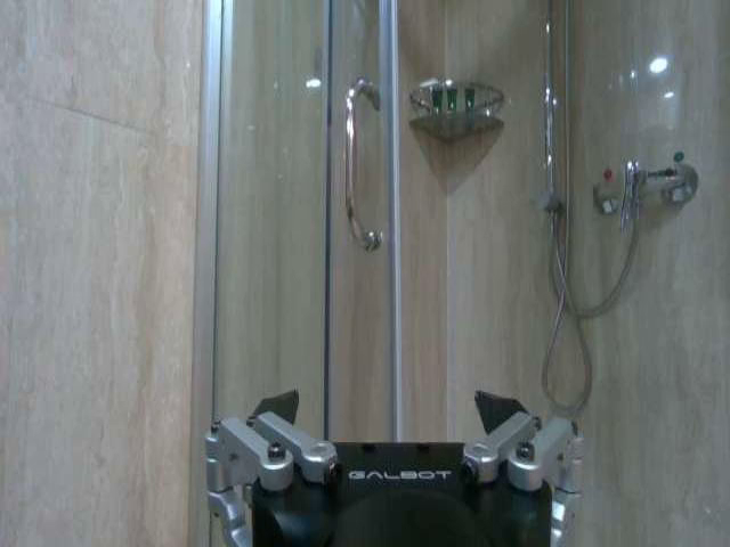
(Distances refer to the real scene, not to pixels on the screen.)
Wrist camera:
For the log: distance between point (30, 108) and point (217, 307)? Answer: About 37.1 centimetres.
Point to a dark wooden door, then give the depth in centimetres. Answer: Not found.
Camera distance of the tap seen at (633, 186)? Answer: About 87.3 centimetres.
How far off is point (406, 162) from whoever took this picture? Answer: About 116.4 centimetres.
